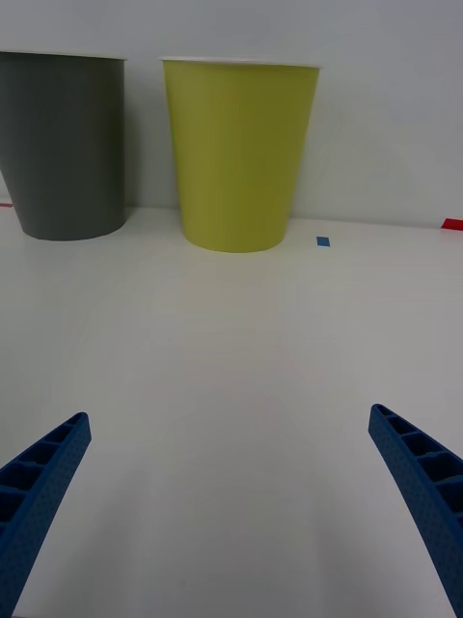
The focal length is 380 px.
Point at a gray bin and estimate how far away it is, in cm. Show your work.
Location: (62, 138)
Endpoints: (62, 55), (62, 239)
Apparent size = 239 − 55 = 184 px
Real size ≈ 23.1 cm
Depth = focal length × real size / apparent size = 380 × 23.1 / 184 = 47.7 cm
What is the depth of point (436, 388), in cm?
32.0
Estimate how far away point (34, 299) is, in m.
0.413
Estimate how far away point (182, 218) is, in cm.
57.3
